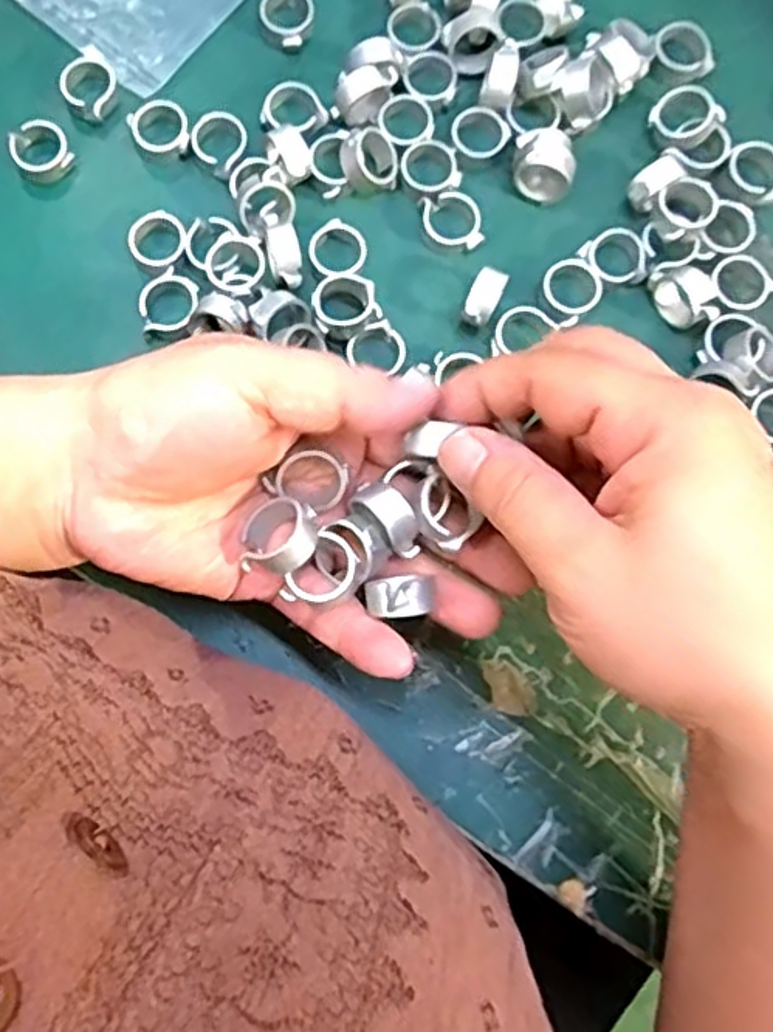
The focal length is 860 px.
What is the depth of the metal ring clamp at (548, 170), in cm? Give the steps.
Edges: (544, 127), (544, 204)
Physical size: about 2.8 cm
Apparent size = 204 - 127 = 77 px
Distance = focal length * physical size / apparent size = 860 * 2.8 / 77 = 31.3 cm
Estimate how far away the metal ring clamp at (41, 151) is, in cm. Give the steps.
Edges: (25, 122), (57, 182)
Physical size: about 2.6 cm
Apparent size = sqrt((57 - 25)^2 + (182 - 122)^2) = 68 px
Distance = focal length * physical size / apparent size = 860 * 2.6 / 68 = 32.9 cm
